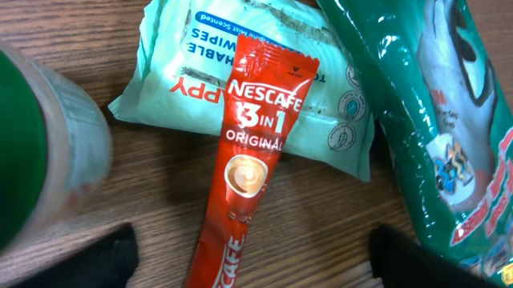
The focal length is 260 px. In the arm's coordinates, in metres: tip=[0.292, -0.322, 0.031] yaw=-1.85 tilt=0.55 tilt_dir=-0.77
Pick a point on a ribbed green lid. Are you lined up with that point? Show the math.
Ribbed green lid: pixel (24, 150)
Going straight down, the gripper lands at: (247, 228)
Gap right in the image ≈ -0.060 m
Gap up in the image ≈ 0.031 m
Image right, in the arm's axes = (cos(yaw), sin(yaw)) = (cos(-1.85), sin(-1.85)) = (-0.276, -0.961)
Image up, in the arm's axes = (-sin(yaw), cos(yaw)) = (0.961, -0.276)
Move = gap right × image right + gap up × image up = -0.060 × (-0.276, -0.961) + 0.031 × (0.961, -0.276) = (0.046, 0.049) m
New position = tip + move = (0.292, -0.322) + (0.046, 0.049) = (0.338, -0.273) m
Distance to move = √(0.046² + 0.049²) = 0.067 m
Lined up (within 0.02 m)? 0.067 ≥ 0.02, so no
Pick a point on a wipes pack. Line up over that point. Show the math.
Wipes pack: pixel (171, 98)
Going straight down, the gripper lands at: (247, 228)
Gap right in the image ≈ -0.030 m
Gap up in the image ≈ 0.051 m
Image right, in the arm's axes = (cos(yaw), sin(yaw)) = (cos(-1.85), sin(-1.85)) = (-0.276, -0.961)
Image up, in the arm's axes = (-sin(yaw), cos(yaw)) = (0.961, -0.276)
Move = gap right × image right + gap up × image up = -0.030 × (-0.276, -0.961) + 0.051 × (0.961, -0.276) = (0.057, 0.015) m
New position = tip + move = (0.292, -0.322) + (0.057, 0.015) = (0.349, -0.307) m
Distance to move = √(0.057² + 0.015²) = 0.059 m
Lined up before moving (within 0.02 m)? 0.059 ≥ 0.02, so no
